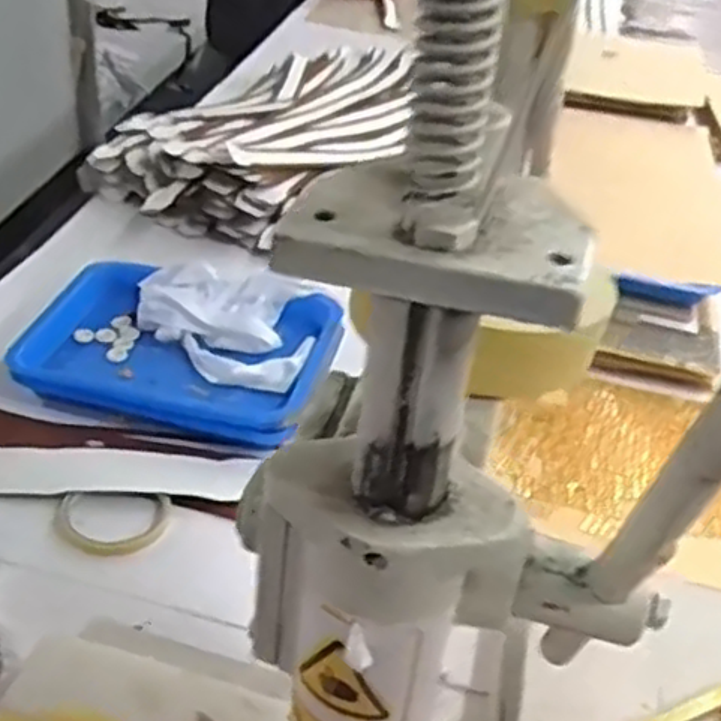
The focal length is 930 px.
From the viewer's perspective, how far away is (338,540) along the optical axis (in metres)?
0.299

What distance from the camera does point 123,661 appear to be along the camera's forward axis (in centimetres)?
54.5

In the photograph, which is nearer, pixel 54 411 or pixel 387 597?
pixel 387 597

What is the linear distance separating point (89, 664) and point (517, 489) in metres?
0.390

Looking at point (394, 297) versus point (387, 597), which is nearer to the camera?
point (394, 297)

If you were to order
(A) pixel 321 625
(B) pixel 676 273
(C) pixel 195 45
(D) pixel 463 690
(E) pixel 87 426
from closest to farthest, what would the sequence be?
(A) pixel 321 625 → (D) pixel 463 690 → (E) pixel 87 426 → (B) pixel 676 273 → (C) pixel 195 45

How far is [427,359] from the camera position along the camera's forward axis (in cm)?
26.5

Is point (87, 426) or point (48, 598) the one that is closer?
point (48, 598)

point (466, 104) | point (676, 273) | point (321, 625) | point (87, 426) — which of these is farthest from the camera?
point (676, 273)

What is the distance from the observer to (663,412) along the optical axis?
0.901 meters

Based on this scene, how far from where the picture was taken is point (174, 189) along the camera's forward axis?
3.479ft

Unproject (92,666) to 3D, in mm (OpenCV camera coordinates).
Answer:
(-162, 186, 541)

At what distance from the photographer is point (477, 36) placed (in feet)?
0.739

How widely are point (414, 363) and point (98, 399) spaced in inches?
23.34

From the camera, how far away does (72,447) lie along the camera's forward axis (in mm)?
760

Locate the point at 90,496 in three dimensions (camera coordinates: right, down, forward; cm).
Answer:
(-21.7, 11.0, 72.4)

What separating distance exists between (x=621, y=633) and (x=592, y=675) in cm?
23.8

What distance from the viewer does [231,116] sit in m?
1.193

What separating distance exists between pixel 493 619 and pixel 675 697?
0.275 meters

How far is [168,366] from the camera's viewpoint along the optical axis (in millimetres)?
848

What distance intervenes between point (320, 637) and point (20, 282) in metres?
0.733

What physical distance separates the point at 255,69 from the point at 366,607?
136.6 cm

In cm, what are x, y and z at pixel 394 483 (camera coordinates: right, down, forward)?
(1.1, 3.9, 29.1)
